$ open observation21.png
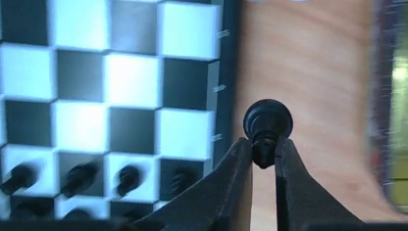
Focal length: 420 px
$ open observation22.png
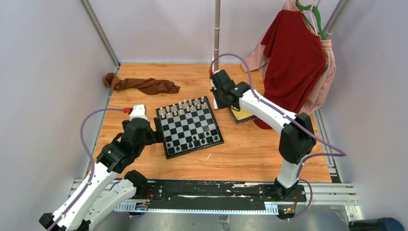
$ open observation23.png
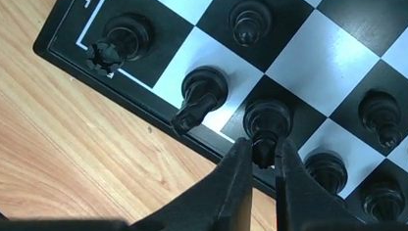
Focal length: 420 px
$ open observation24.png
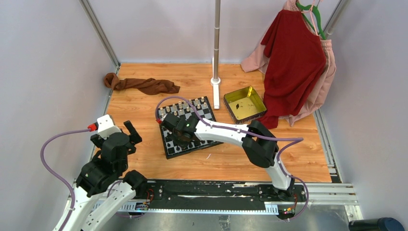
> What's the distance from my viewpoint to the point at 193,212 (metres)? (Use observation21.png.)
0.085
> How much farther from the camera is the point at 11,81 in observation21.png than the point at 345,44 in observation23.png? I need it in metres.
0.125
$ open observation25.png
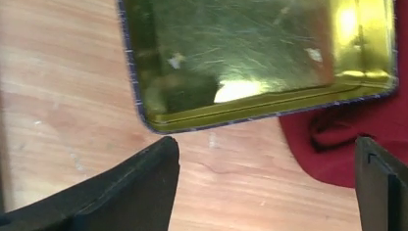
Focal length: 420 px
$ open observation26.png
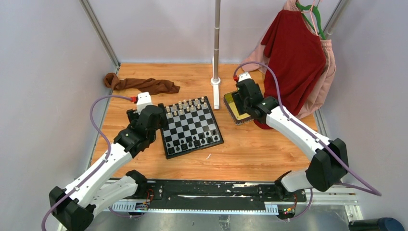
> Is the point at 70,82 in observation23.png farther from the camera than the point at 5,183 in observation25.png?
no
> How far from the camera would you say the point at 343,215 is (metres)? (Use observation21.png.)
0.080
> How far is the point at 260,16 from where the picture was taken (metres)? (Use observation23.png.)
0.145
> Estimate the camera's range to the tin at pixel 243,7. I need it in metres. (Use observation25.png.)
0.296
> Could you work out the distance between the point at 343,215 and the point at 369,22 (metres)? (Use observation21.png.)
0.202
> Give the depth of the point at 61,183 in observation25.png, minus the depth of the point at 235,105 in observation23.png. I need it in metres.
0.133
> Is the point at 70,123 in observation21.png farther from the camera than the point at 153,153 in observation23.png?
yes
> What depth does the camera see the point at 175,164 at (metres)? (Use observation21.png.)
0.277
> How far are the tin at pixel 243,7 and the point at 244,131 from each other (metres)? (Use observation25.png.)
0.090
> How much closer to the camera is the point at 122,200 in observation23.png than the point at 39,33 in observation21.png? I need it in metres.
0.044
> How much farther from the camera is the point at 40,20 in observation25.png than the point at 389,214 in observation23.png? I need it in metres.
0.118
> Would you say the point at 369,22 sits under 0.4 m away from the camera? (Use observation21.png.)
yes
